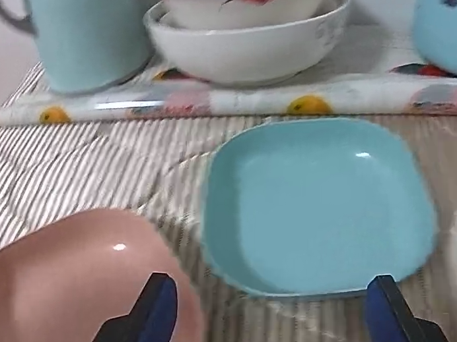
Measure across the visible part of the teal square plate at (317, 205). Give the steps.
Physical size ≈ 14.7 cm
Edges: (201, 207), (436, 207)
Apparent size = 436 - 201 = 235 px
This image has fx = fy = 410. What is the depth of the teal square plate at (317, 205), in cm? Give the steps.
Distance from the camera = focal length · physical size / apparent size = 410 · 14.7 / 235 = 25.6 cm
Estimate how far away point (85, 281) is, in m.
0.238
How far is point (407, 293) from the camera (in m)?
0.230
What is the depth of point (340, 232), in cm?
25.7
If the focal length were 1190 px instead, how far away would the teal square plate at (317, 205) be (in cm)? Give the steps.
Distance from the camera = focal length · physical size / apparent size = 1190 · 14.7 / 235 = 74.4 cm
